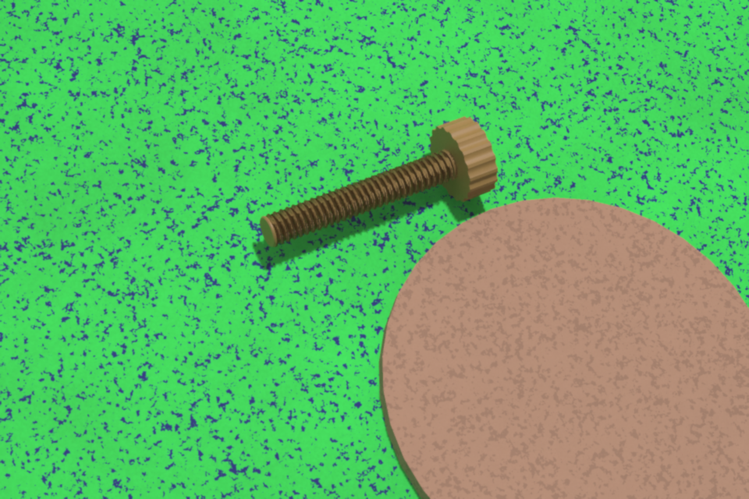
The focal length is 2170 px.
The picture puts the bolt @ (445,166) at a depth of 52 cm.
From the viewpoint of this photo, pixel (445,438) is 50 cm away.
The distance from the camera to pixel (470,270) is 52 cm.
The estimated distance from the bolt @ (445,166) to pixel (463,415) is 6 cm.
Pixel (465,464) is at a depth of 50 cm.
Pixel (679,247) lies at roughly 53 cm from the camera.
